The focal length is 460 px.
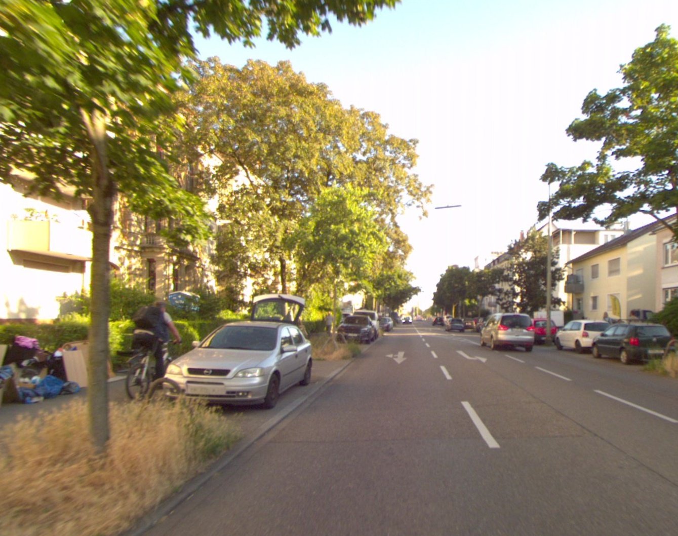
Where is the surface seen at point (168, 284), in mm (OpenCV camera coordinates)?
(-9055, 1058, 27236)

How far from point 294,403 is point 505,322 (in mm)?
12723

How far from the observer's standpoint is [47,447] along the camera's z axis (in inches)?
182

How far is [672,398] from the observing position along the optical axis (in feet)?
26.9

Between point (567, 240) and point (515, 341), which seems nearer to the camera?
point (515, 341)

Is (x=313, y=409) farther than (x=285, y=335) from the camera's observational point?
No

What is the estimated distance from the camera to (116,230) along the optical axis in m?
24.9

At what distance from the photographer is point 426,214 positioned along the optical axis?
93.5 ft

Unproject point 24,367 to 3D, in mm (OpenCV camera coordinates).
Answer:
(-5283, 1756, 8701)

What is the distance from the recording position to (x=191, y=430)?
216 inches

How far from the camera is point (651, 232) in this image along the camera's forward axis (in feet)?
102

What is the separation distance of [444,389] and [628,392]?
12.9 feet

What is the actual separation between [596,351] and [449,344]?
8336mm

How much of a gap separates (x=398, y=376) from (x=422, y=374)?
0.76 meters

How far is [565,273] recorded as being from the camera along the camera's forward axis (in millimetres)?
53088

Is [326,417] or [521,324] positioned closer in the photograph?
[326,417]

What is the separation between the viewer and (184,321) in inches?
720

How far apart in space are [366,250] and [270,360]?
970 centimetres

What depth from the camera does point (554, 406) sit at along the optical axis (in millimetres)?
7420

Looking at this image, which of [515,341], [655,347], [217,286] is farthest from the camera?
[217,286]

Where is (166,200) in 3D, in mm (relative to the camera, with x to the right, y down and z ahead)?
(-2116, -817, 6447)

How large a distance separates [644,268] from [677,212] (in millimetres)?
29491

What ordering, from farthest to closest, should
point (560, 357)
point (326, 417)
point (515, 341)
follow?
1. point (515, 341)
2. point (560, 357)
3. point (326, 417)
